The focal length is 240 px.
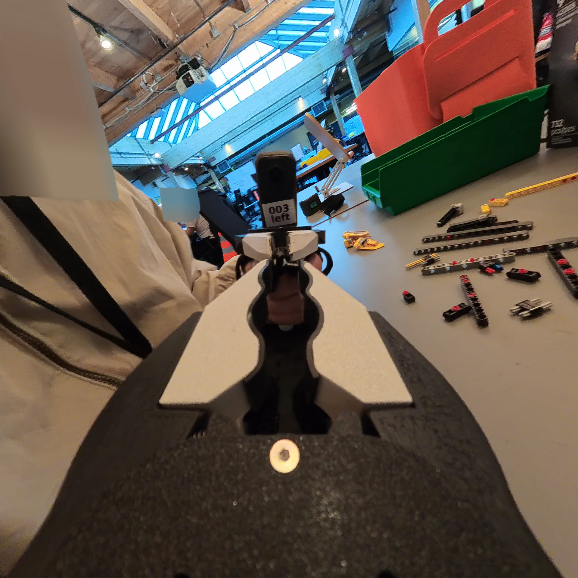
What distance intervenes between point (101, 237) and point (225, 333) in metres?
0.280

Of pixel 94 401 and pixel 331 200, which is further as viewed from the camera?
pixel 331 200

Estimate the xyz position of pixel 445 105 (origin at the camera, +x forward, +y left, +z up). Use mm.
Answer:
(589, -379, 445)

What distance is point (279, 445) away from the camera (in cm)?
5.2

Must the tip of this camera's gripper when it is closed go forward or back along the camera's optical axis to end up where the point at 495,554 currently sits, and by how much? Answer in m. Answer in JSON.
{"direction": "back", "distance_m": 0.114}

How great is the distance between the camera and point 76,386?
0.637ft

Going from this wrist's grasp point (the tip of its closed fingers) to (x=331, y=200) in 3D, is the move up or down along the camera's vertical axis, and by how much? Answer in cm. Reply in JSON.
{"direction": "up", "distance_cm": 28.8}

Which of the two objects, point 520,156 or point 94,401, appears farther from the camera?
point 520,156

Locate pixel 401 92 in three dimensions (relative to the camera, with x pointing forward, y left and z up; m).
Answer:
(0.620, -0.288, 0.503)

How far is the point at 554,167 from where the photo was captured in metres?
0.376

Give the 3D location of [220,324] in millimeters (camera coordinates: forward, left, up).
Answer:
(89, 25, -13)

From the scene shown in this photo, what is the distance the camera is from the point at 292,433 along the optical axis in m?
0.183

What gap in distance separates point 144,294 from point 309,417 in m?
0.232

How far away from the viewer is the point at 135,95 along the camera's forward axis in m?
4.173

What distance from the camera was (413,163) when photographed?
46.0 cm

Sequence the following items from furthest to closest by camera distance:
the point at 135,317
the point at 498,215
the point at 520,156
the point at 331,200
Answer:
1. the point at 331,200
2. the point at 520,156
3. the point at 498,215
4. the point at 135,317

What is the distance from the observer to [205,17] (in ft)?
12.152

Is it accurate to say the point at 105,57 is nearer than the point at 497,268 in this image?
No

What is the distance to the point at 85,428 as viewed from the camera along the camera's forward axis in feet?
0.581

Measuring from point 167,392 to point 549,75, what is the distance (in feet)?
2.196

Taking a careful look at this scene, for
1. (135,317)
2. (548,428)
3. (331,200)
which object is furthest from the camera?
(331,200)

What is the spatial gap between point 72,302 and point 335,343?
0.265m

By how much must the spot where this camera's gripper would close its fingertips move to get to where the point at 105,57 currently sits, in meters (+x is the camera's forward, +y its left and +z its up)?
(3.355, 2.658, 3.336)

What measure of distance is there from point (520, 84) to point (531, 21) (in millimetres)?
112

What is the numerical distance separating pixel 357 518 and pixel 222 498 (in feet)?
0.078

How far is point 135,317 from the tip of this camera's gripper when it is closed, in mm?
221

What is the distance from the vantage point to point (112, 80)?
3821 mm
